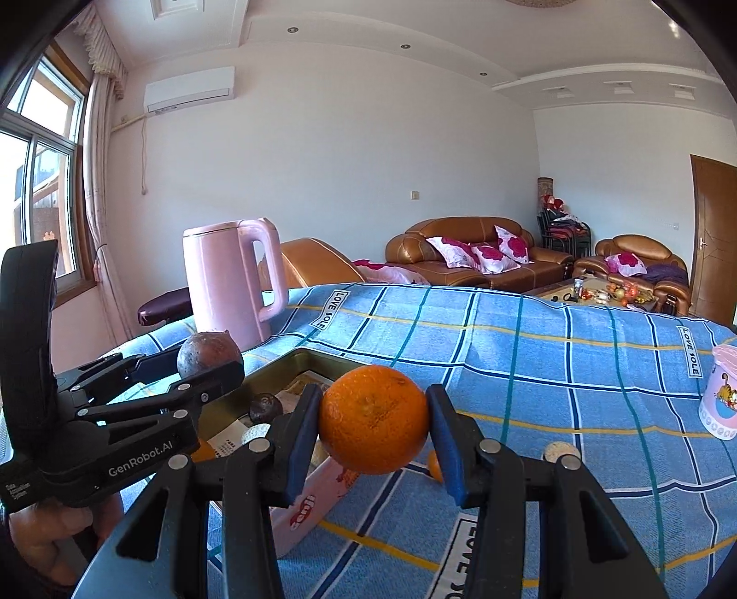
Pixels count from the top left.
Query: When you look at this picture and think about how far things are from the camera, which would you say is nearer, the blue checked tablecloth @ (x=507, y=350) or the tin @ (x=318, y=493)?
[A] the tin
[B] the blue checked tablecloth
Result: A
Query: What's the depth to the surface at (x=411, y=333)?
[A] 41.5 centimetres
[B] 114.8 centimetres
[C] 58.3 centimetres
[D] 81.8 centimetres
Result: A
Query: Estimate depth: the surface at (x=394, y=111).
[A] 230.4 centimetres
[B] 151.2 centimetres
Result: A
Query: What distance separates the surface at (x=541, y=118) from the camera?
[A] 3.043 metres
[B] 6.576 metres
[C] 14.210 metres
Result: A
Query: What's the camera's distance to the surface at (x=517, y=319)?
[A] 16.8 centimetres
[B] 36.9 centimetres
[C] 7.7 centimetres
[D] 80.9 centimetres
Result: B
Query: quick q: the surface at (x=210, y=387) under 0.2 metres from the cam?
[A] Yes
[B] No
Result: A
